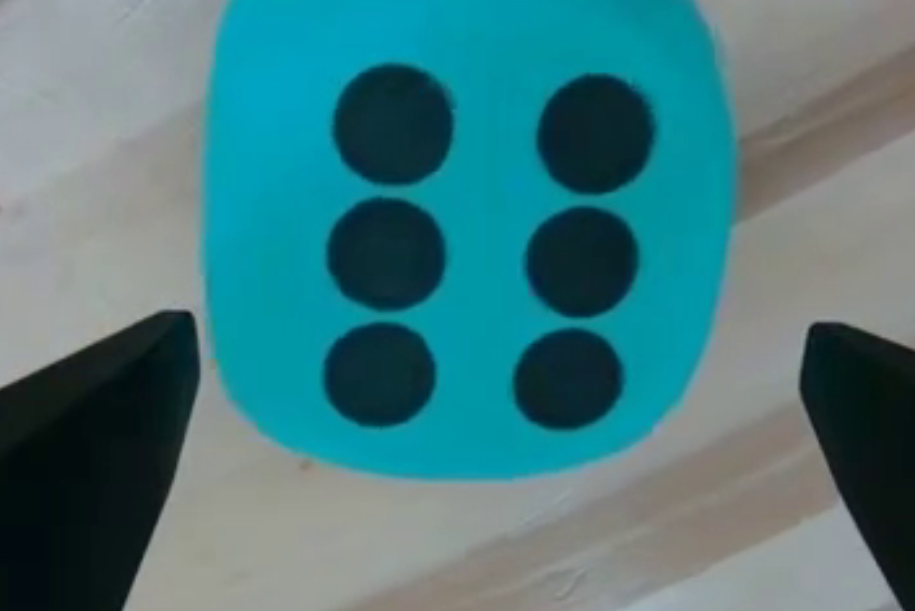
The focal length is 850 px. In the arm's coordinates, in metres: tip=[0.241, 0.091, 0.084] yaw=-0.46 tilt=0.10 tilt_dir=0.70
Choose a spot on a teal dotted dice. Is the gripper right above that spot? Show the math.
Teal dotted dice: pixel (463, 230)
Going straight down, the gripper lands at: (491, 301)
Offset right in the picture ≈ -0.004 m
Offset up in the picture ≈ 0.011 m
Picture right, in the arm's axes = (cos(yaw), sin(yaw)) = (cos(-0.46), sin(-0.46)) = (0.896, -0.444)
Picture up, in the arm's axes = (-sin(yaw), cos(yaw)) = (0.444, 0.896)
Move = offset right × picture right + offset up × picture up = -0.004 × (0.896, -0.444) + 0.011 × (0.444, 0.896) = (0.001, 0.012) m
Goal = tip + move = (0.241, 0.091) + (0.001, 0.012) = (0.242, 0.103) m
Distance to move = √(0.001² + 0.012²) = 0.012 m
Lined up (within 0.02 m)? 0.012 < 0.02, so yes
